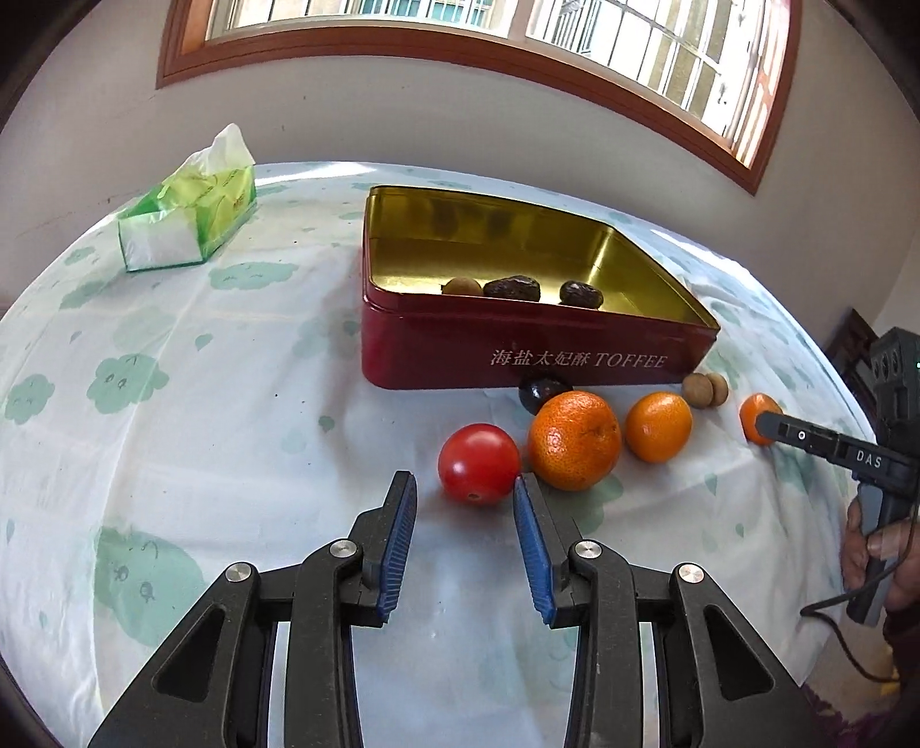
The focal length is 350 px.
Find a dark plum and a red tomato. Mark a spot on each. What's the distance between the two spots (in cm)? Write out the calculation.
Dark plum: pixel (540, 390), depth ≈ 16.3 cm
Red tomato: pixel (479, 462), depth ≈ 11.8 cm
Difference across the image ≈ 3.9 cm
Depth difference = 16.3 - 11.8 = 4.5 cm
Total distance = √(difference across the image² + depth difference²) = √(3.9² + 4.5²) = 6.0 cm
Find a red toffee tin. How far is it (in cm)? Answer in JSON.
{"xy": [517, 350], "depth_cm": 16.6}
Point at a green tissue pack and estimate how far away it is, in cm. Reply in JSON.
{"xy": [190, 224], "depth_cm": 18.9}
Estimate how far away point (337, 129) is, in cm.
51.6
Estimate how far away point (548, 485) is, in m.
0.14
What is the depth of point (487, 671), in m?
0.09
